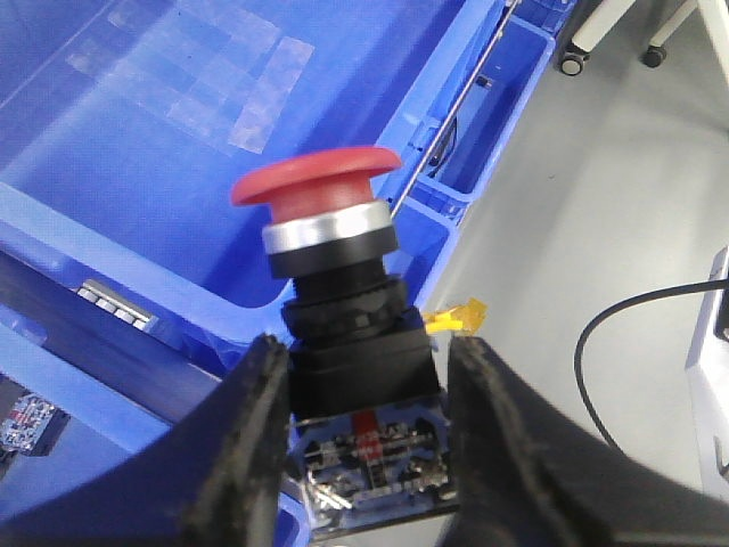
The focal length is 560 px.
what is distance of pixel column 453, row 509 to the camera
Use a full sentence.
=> The estimated depth of pixel column 453, row 509 from the camera is 11.3 centimeters.
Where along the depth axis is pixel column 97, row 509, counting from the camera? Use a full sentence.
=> The estimated depth of pixel column 97, row 509 from the camera is 5.7 centimeters.
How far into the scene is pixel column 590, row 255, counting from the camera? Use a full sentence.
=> Relative to the camera, pixel column 590, row 255 sits at a depth of 140.7 centimeters.
